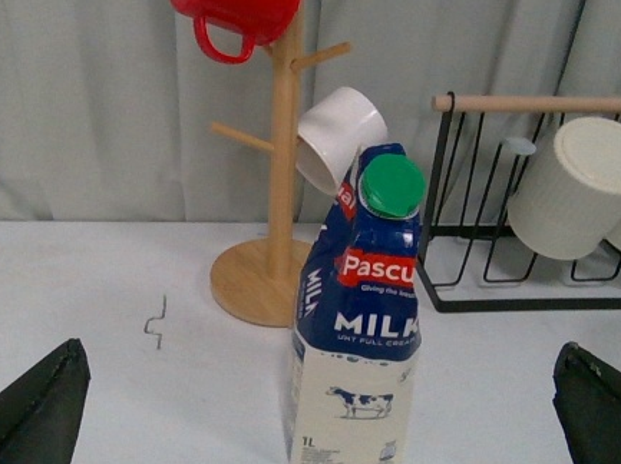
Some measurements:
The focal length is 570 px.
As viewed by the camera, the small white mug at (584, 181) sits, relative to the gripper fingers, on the right.
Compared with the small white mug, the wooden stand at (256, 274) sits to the left in the photo.
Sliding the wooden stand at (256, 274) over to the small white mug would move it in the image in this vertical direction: up.
